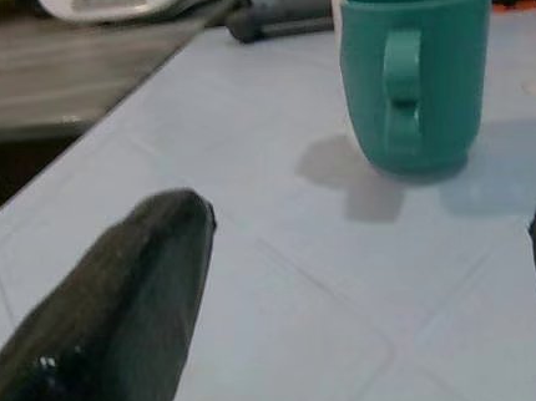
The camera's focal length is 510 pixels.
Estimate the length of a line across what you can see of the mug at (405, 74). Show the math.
Real size ≈ 7.3 cm
Endpoints: (342, 73), (483, 77)
Size in pixels = √((483 - 342)² + (77 - 73)²) = 141 px
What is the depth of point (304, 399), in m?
0.169
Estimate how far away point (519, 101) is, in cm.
37.4
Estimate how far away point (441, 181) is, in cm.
28.5
